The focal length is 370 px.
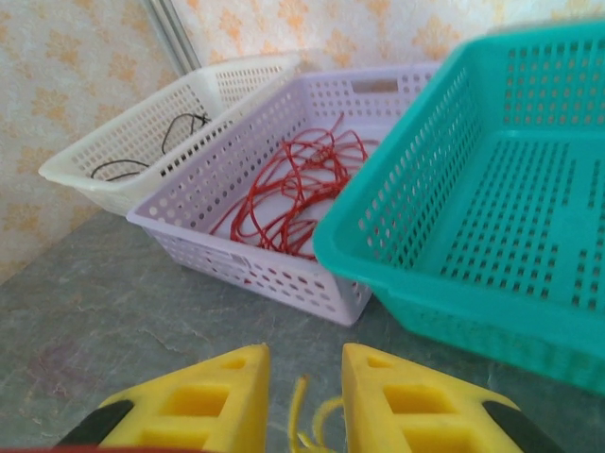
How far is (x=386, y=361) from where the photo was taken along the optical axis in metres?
0.08

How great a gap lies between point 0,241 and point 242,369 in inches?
27.04

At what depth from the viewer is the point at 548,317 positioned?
0.480 ft

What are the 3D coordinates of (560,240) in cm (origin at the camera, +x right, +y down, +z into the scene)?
(20.2, 1.3, 29.1)

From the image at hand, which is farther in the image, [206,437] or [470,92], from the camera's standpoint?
[470,92]

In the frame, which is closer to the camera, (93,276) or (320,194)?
(320,194)

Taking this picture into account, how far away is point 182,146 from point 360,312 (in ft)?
0.87

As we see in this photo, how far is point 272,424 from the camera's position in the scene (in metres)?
0.25

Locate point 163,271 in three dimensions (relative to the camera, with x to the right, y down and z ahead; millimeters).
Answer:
(-165, 55, 424)

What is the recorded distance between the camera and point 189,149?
42.4cm

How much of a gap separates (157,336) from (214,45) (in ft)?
1.84

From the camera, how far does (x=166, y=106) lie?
644 mm

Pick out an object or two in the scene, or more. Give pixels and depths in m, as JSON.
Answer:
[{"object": "white perforated basket", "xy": [142, 142], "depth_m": 0.615}, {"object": "lilac perforated basket", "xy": [284, 189], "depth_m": 0.452}]

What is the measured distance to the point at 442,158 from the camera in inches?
13.51

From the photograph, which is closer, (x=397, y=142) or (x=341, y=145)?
(x=397, y=142)

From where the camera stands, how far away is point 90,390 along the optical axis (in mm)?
324

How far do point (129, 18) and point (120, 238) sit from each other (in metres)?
0.42

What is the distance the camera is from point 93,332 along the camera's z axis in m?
0.38
